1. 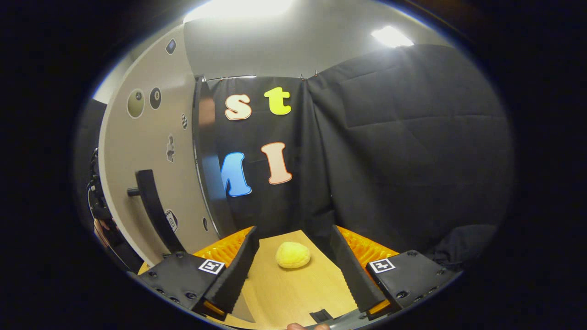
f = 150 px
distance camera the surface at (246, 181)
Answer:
about 33.6 inches
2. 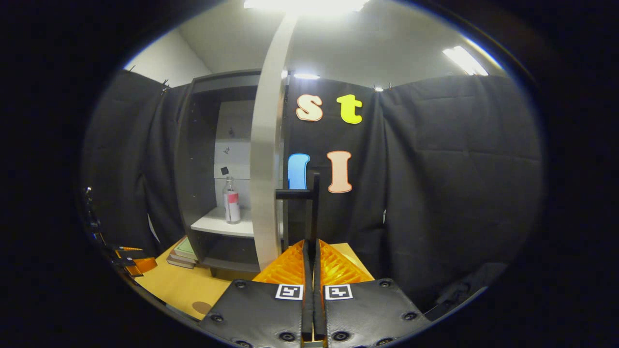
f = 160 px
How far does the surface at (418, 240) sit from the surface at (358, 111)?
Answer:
about 41.3 inches
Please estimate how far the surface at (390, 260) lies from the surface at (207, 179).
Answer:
about 45.0 inches
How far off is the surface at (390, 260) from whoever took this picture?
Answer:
about 30.0 inches
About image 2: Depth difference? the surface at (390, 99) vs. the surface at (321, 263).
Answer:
about 32.2 inches
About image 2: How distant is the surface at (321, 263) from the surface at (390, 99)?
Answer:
about 49.1 inches
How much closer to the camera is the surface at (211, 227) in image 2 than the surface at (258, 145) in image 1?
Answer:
16.5 inches
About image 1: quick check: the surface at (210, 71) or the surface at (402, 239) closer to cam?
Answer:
the surface at (402, 239)
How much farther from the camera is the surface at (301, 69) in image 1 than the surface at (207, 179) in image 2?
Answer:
19.0 inches
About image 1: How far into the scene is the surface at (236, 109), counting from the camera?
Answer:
about 33.2 inches
